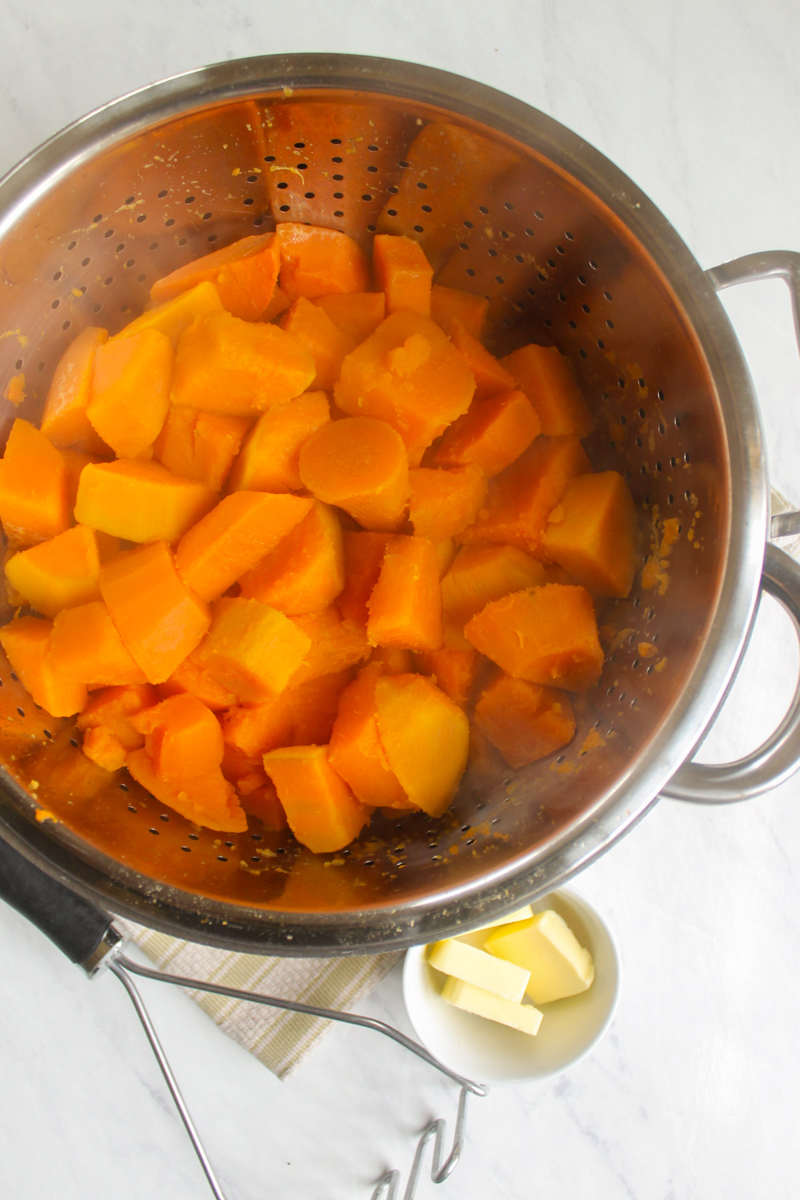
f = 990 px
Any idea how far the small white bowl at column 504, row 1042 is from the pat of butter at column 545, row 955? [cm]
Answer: 4 cm.
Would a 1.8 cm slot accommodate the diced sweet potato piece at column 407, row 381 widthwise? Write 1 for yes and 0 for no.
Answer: 0
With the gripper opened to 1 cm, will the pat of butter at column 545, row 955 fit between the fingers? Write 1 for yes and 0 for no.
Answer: 0
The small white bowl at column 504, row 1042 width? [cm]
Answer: 8 cm.
